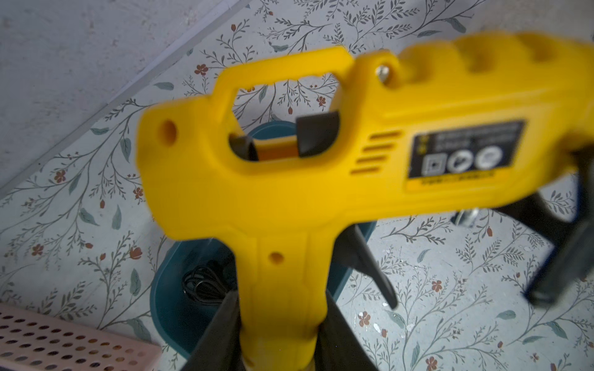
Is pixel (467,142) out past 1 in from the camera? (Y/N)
Y.
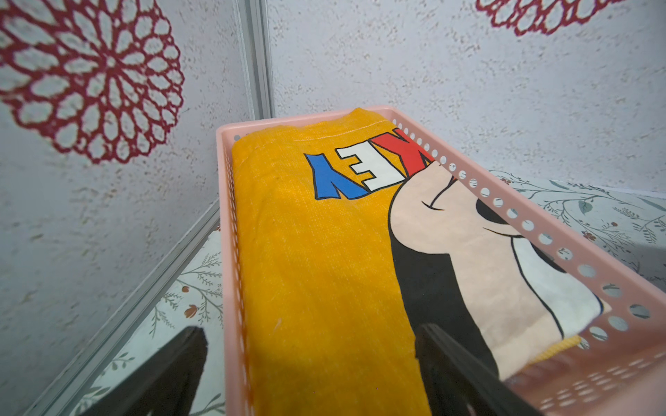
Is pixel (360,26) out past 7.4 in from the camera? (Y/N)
Y.
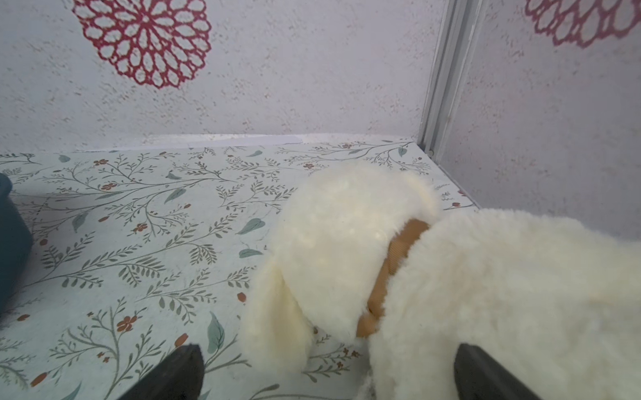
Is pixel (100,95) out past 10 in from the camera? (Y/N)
Y.
